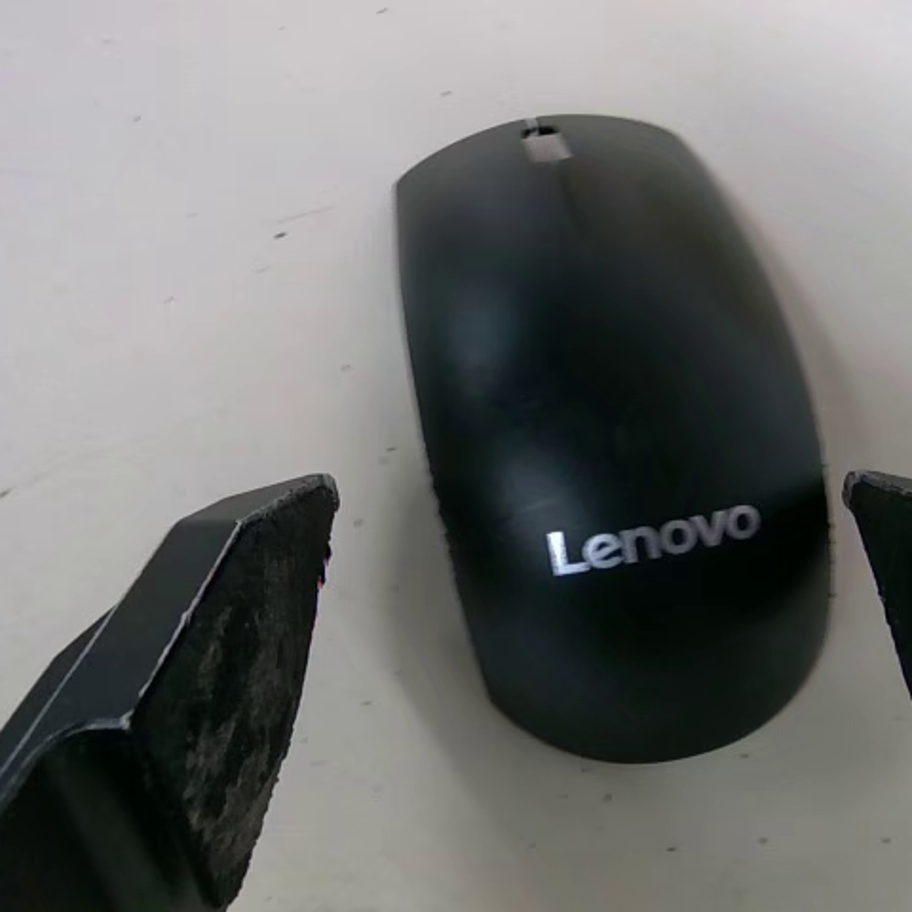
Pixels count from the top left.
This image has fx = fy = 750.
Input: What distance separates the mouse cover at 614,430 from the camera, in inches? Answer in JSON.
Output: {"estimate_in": 3.8}
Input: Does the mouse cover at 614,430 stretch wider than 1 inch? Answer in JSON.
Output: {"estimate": true}
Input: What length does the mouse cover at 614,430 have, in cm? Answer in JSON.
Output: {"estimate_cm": 10.4}
